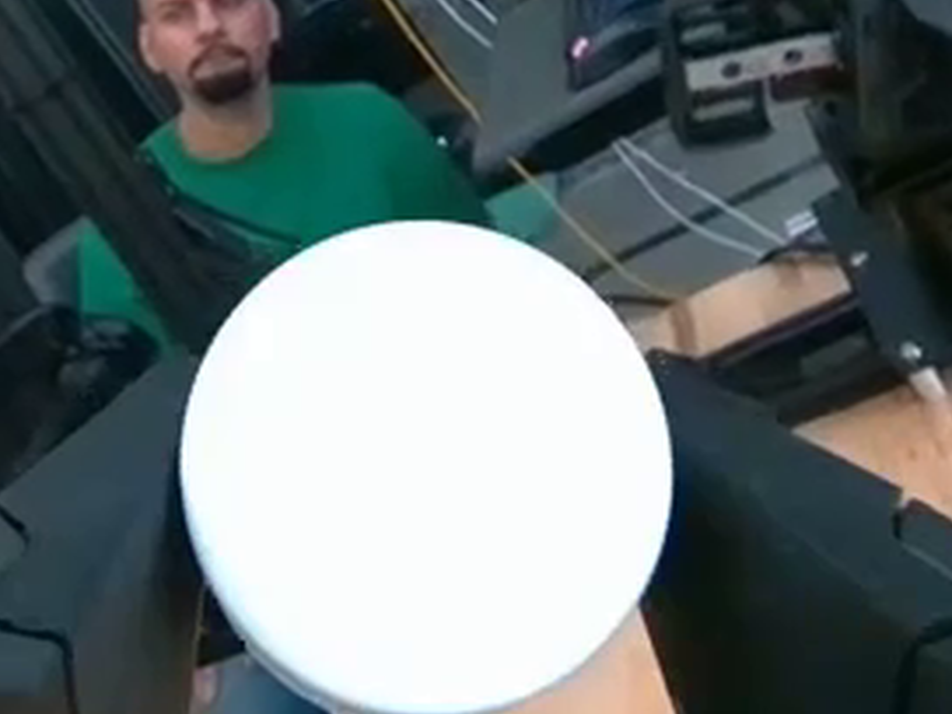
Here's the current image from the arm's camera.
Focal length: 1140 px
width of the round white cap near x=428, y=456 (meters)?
Maybe 0.035 meters.

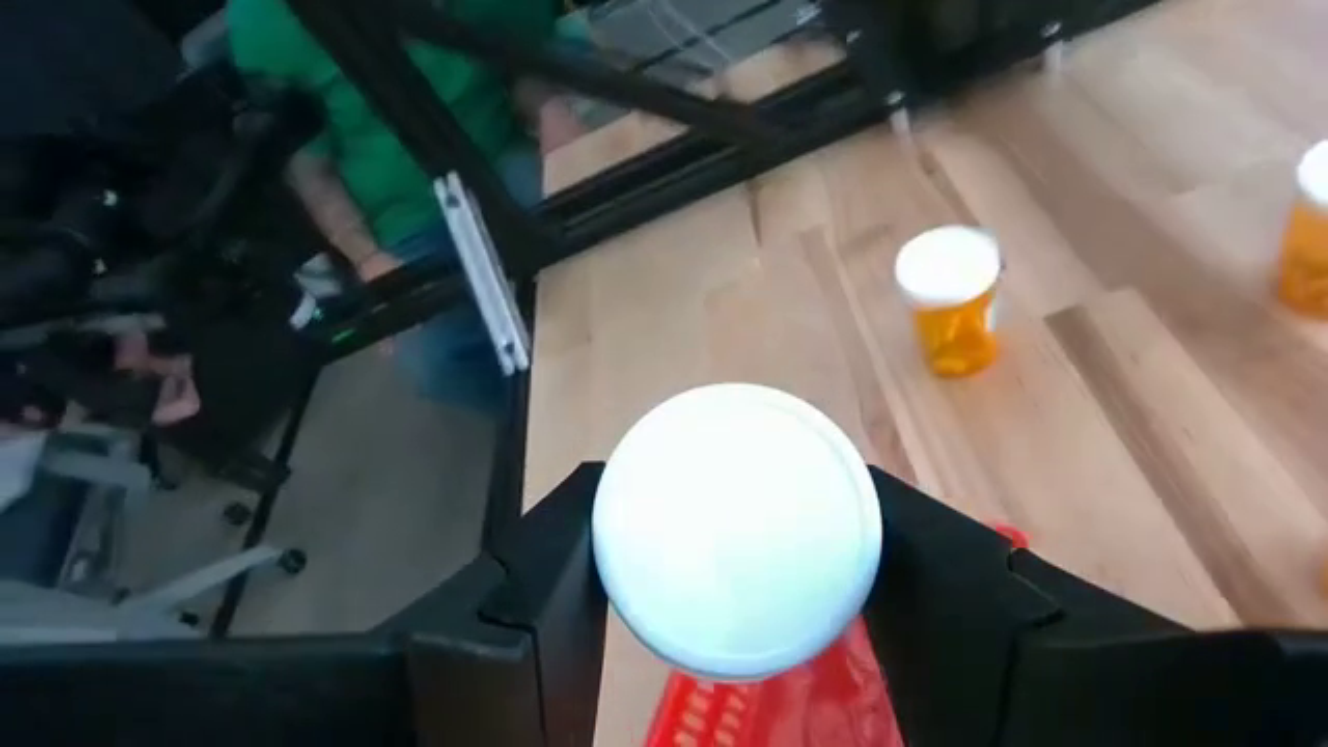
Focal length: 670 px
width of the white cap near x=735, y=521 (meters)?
Maybe 0.035 meters.

